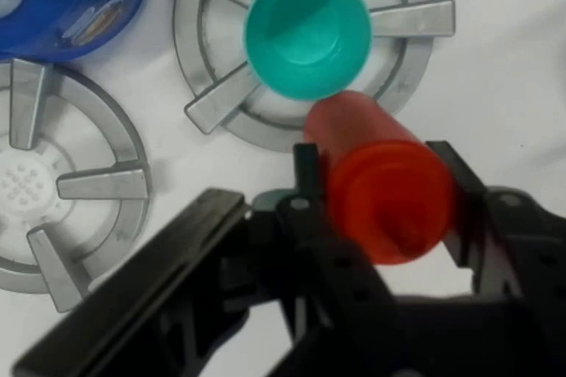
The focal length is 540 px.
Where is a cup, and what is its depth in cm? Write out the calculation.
Pixel: (306, 30)
Edges: (244, 35), (371, 35)
Apparent span = 371 - 244 = 127 px
Real span ~ 4.7 cm
Depth = focal length * real span / apparent span = 540 * 4.7 / 127 = 20.0 cm
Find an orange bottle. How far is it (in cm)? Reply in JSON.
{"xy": [388, 179], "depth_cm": 14.4}
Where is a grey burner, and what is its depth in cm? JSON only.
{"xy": [22, 161], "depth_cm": 28.6}
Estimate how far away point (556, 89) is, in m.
0.278
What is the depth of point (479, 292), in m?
0.130
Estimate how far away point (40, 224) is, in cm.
29.1
